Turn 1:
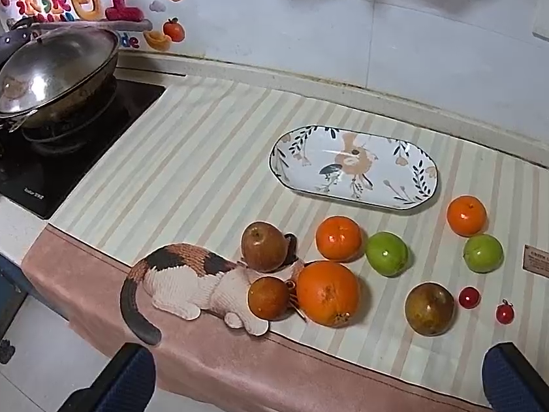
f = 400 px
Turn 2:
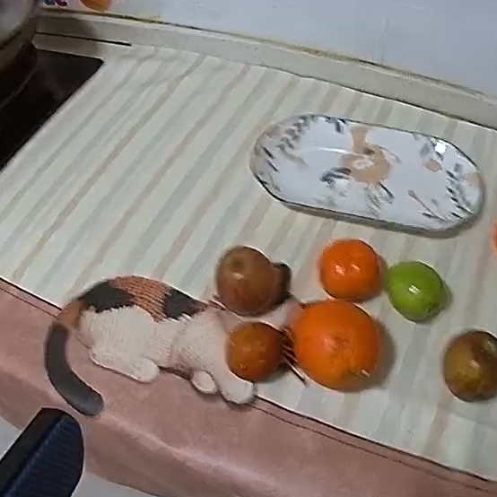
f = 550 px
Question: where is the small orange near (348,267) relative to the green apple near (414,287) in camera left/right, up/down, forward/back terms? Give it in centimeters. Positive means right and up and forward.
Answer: [-6.2, 1.9, 1.1]

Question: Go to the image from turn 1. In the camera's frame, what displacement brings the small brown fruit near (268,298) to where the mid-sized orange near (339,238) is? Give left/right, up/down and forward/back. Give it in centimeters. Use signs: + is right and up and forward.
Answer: [8.9, 7.1, 5.3]

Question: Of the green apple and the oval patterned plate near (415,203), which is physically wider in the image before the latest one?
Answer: oval patterned plate

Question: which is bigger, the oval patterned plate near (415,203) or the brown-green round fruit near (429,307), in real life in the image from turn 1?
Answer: oval patterned plate

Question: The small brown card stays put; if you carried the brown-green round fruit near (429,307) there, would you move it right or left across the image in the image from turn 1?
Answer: right

